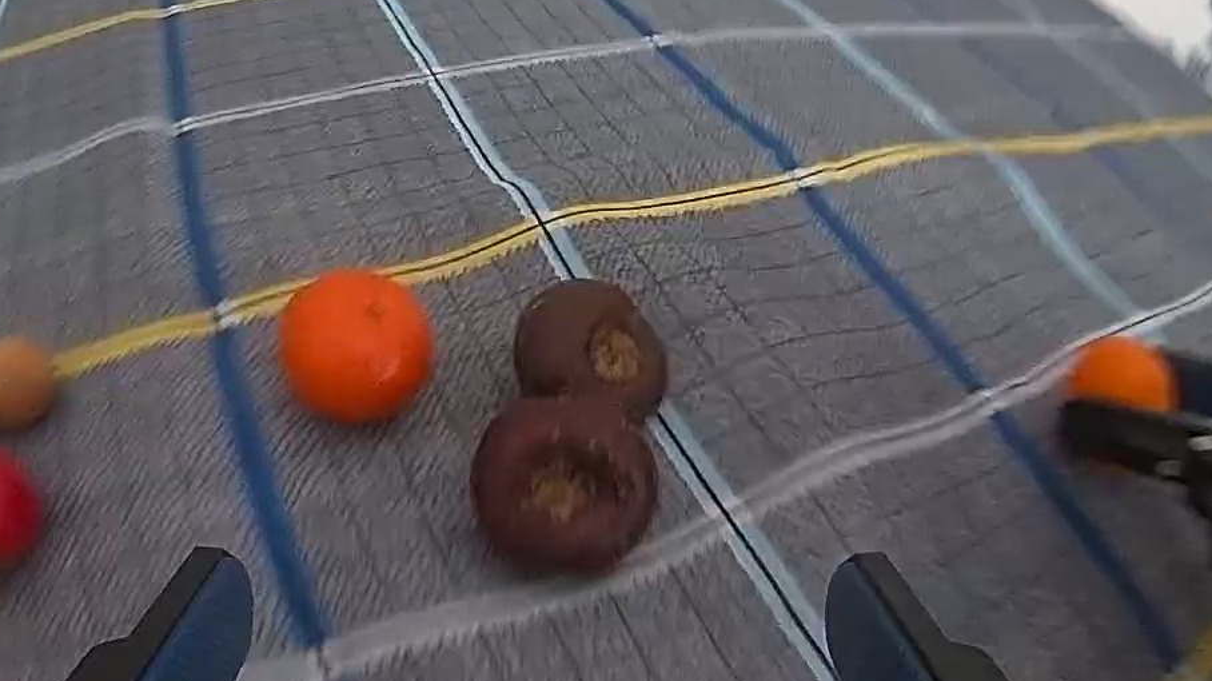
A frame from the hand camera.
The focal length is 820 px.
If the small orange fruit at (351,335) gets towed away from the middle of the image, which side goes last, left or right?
right
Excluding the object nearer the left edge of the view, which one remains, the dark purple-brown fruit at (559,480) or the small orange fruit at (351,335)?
the dark purple-brown fruit
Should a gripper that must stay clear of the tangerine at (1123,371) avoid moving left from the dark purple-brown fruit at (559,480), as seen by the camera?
no
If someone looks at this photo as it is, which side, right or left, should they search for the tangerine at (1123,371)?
right
